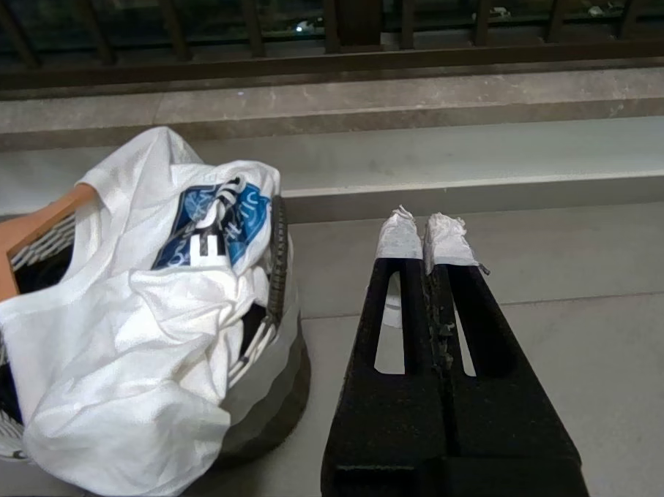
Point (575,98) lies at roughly 0.760 m from the camera.
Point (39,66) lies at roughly 0.853 m from the camera.
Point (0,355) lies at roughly 0.577 m from the camera.
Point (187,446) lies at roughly 0.416 m from the camera.
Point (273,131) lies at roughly 0.822 m from the camera.
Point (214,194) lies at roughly 0.567 m from the camera.
